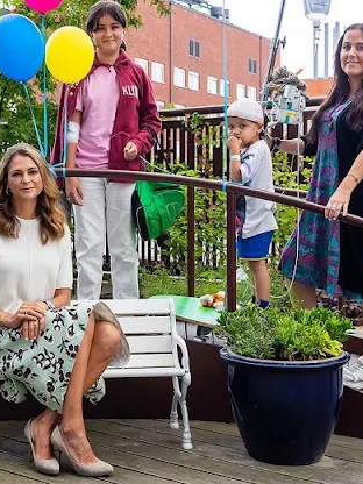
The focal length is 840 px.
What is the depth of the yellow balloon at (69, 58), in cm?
368.0
